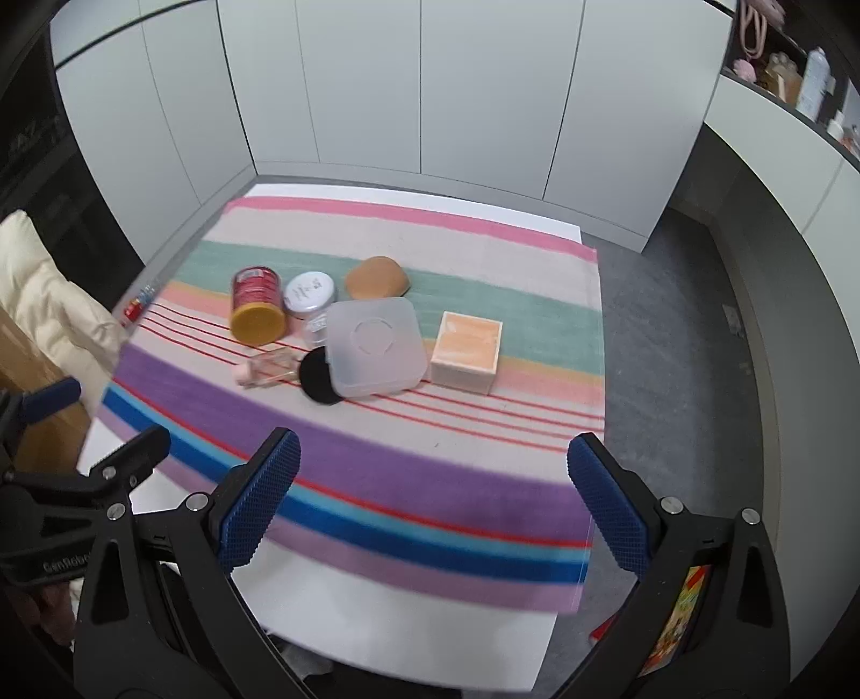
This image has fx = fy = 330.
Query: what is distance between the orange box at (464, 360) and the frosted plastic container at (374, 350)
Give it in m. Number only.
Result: 0.074
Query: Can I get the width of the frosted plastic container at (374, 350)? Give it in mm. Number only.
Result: 81
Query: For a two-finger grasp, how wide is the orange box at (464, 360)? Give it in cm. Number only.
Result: 5.0
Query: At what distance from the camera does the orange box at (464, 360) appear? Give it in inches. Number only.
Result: 10.0
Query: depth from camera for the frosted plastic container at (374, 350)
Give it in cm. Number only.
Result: 27.0
